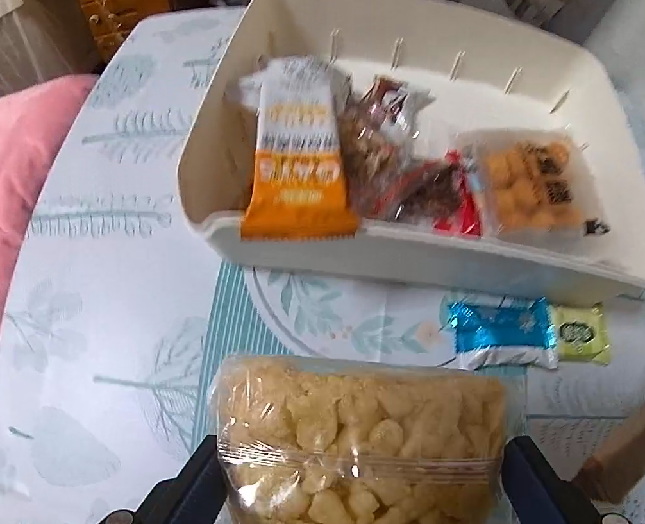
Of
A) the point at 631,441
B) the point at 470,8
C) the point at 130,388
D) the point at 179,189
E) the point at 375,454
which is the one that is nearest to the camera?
the point at 375,454

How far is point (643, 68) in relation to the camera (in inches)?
13.79

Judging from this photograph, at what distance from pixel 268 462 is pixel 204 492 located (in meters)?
0.02

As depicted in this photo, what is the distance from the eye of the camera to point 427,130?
33.2cm

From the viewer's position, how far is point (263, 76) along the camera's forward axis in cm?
24.2

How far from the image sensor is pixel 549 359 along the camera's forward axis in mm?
245

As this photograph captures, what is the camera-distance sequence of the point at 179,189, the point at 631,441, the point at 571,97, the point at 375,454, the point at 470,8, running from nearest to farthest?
1. the point at 375,454
2. the point at 631,441
3. the point at 179,189
4. the point at 470,8
5. the point at 571,97

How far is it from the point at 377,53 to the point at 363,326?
10.51 inches

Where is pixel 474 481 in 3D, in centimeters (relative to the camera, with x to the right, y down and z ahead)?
(4.0, 5.7, 8.7)

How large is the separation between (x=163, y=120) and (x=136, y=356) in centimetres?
21.5

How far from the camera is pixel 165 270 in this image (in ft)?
0.92

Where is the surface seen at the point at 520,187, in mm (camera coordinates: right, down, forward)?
(124, -52, 230)

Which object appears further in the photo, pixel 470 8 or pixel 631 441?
pixel 470 8

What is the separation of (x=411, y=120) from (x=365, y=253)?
0.546ft

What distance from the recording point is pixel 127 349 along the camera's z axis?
25.8 centimetres

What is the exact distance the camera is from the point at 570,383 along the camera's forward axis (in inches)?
9.95

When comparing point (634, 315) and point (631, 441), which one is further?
point (634, 315)

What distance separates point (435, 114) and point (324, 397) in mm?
316

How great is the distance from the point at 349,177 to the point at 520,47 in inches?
9.38

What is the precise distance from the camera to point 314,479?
0.288 ft

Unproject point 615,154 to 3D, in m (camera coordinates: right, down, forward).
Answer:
(0.239, -0.105, 0.260)

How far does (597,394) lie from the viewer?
249 mm

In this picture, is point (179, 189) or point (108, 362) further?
point (108, 362)
